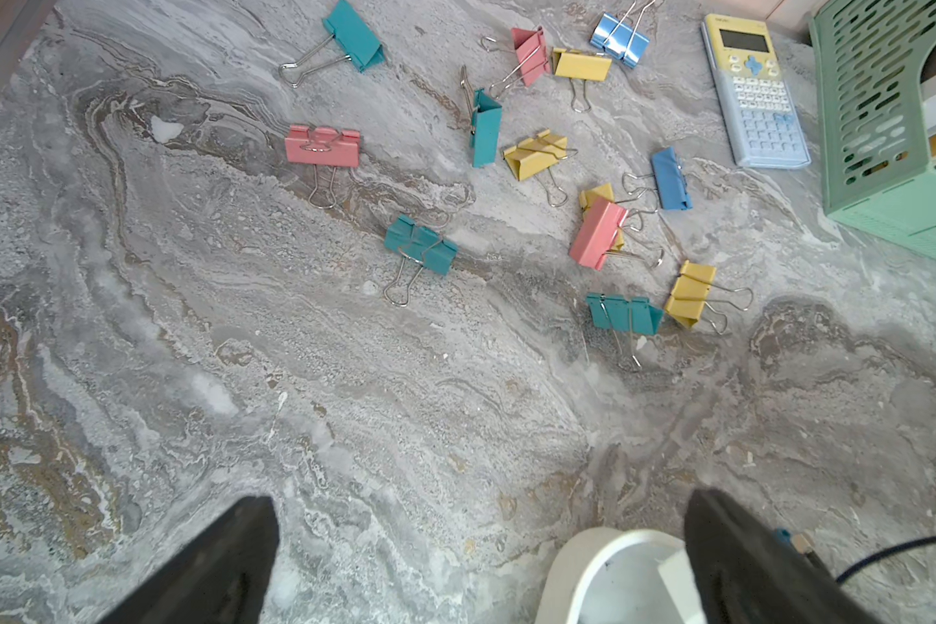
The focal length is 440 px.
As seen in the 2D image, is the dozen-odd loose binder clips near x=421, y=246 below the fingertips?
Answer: no
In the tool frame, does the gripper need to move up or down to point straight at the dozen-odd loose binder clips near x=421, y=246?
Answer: down
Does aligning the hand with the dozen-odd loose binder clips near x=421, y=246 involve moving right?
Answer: no
